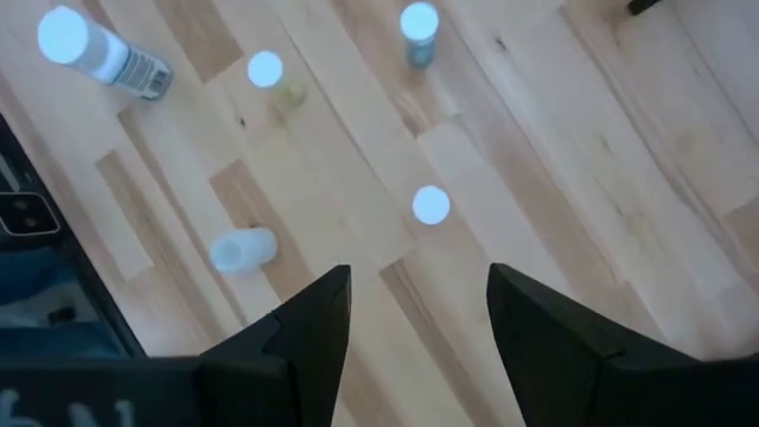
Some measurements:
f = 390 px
Q1. How far forward of the tool tip is the small pale bottle located at [267, 76], along the tool axis in cm? No need to be exact.
A1. 20

Q2. Identify whether the small pale bottle located at [267, 76] is left or right of the gripper in the image.
A2. left

Q3. I'd like to know the vertical offset, gripper frame, from my fingers' line to the small pale bottle located at [267, 76]. [cm] No need to be exact.
A3. 5 up

